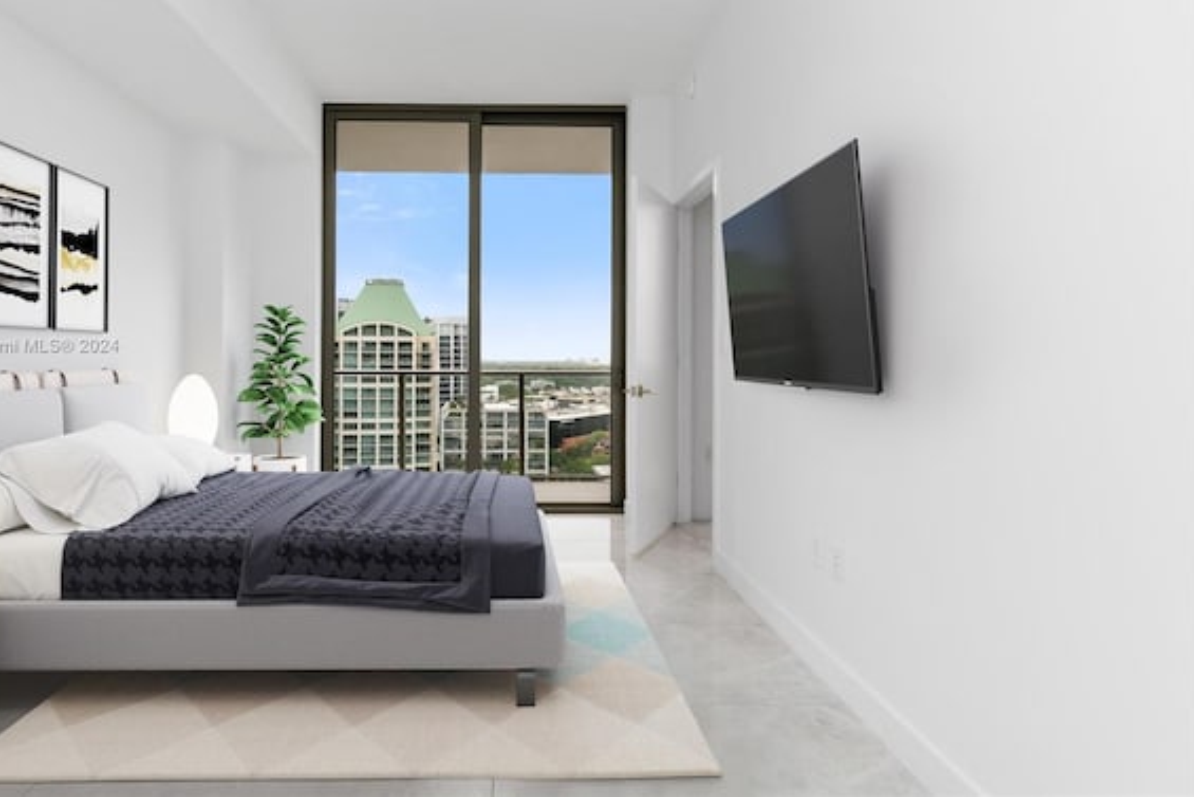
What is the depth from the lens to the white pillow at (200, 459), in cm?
387.7
